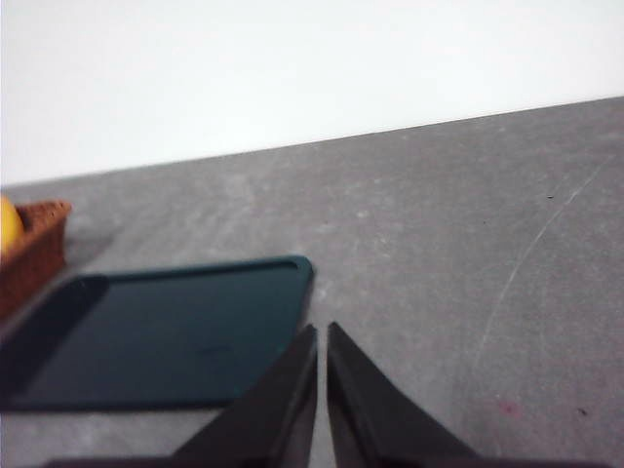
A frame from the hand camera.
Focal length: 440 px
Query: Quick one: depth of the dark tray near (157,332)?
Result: 35.7 centimeters
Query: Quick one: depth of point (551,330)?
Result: 28.5 centimeters
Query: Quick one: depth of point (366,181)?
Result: 54.3 centimeters
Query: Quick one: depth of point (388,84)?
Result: 65.6 centimeters
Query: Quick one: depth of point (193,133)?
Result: 73.3 centimeters
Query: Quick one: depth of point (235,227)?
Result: 50.5 centimeters
